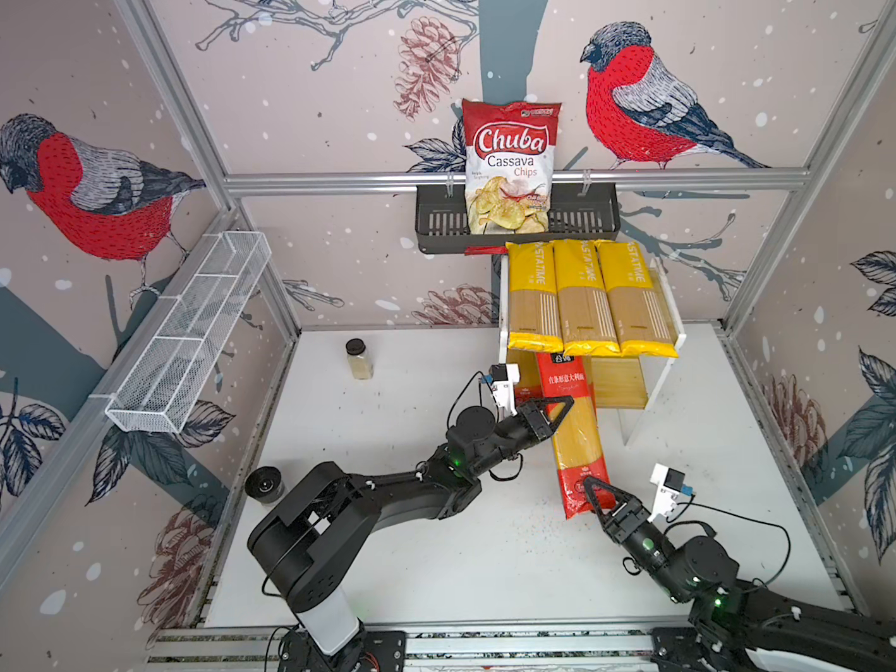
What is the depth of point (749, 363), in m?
1.206
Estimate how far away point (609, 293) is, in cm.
80.2
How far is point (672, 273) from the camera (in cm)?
115.6
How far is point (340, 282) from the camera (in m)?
1.181
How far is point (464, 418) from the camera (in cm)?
66.0
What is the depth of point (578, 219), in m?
0.957
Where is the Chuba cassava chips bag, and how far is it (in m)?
(502, 200), 0.891 m
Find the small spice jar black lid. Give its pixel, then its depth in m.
(361, 365), 1.089 m
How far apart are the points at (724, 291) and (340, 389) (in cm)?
101.5
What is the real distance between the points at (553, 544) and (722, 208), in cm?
81.5
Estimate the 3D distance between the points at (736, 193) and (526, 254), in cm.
51.8
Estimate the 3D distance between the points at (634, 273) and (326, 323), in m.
0.840
